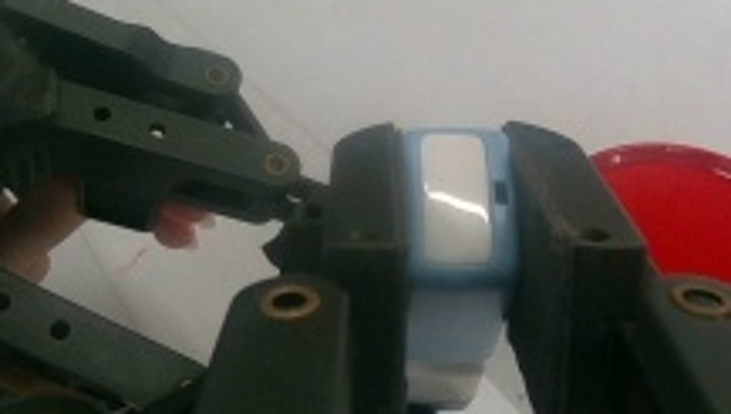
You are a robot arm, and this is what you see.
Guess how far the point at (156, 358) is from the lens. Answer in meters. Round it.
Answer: 0.12 meters
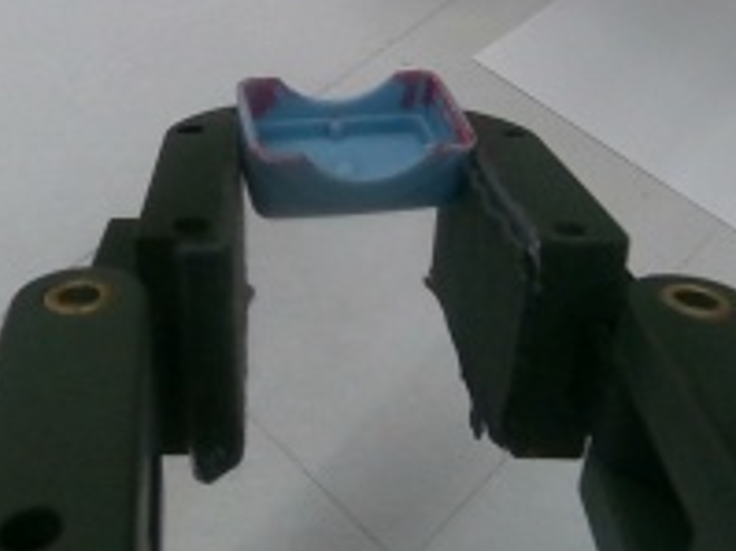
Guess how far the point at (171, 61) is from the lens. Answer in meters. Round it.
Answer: 0.21 meters
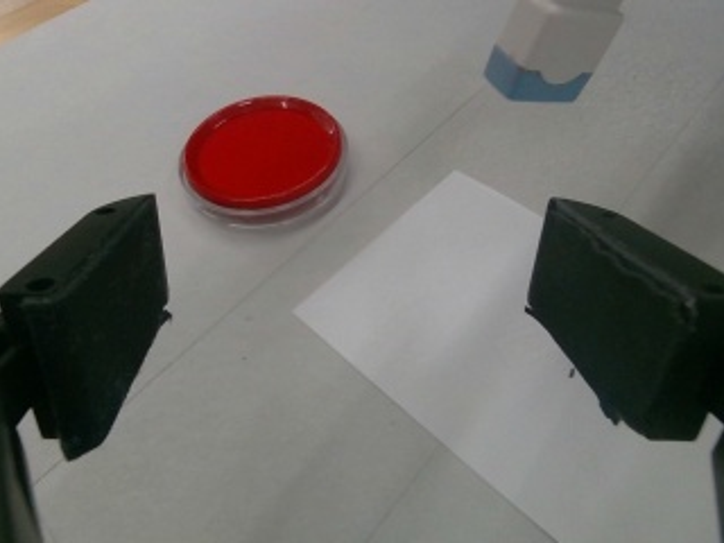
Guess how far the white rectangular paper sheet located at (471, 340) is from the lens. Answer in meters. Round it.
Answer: 0.18 meters
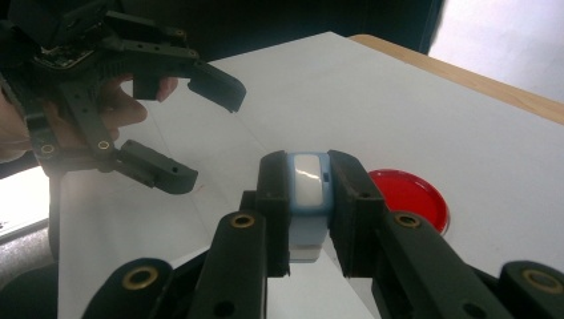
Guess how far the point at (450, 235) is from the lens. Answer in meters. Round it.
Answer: 0.22 meters
